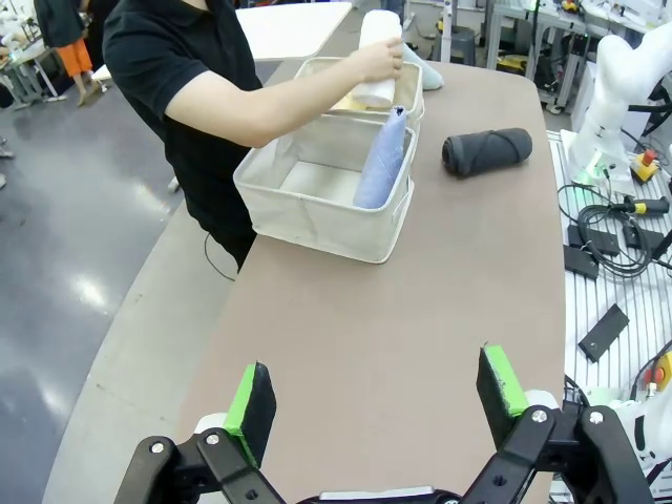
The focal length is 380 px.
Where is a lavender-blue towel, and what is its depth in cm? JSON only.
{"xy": [380, 160], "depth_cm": 63.1}
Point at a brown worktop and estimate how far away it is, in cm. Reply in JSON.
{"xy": [348, 315], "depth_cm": 62.7}
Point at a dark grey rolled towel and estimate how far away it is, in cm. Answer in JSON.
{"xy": [485, 149], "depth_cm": 72.4}
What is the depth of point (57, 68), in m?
3.337
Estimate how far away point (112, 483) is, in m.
1.216
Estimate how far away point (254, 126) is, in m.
0.561
